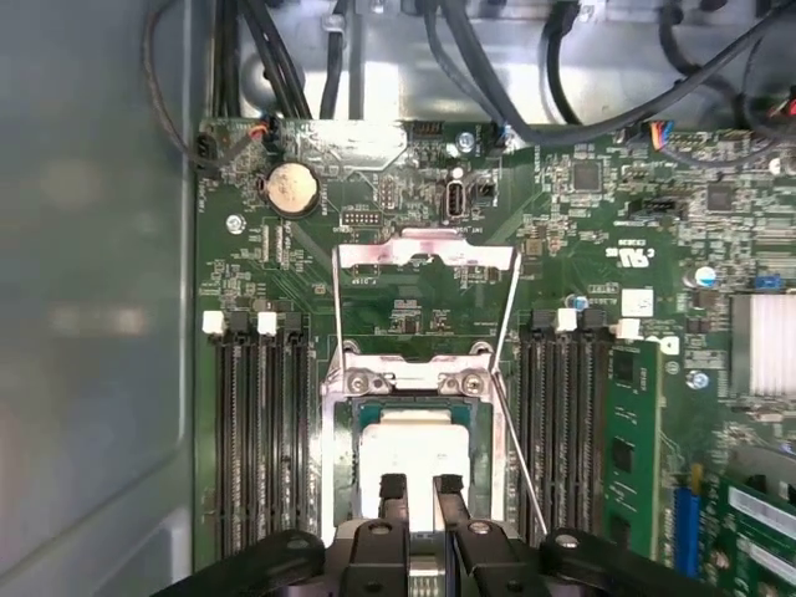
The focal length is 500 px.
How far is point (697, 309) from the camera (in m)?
0.207
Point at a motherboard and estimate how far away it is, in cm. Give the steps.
Position in the image: (402, 276)
Opposite edges: (195, 340), (787, 358)
Size in pixels = √((787 − 195)² + (358 − 340)²) = 592 px
True size ≈ 24.0 cm
Distance from the camera = focal length × true size ÷ size in pixels = 500 × 24.0 ÷ 592 = 20.3 cm
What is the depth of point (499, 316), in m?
0.204
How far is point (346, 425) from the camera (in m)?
0.201
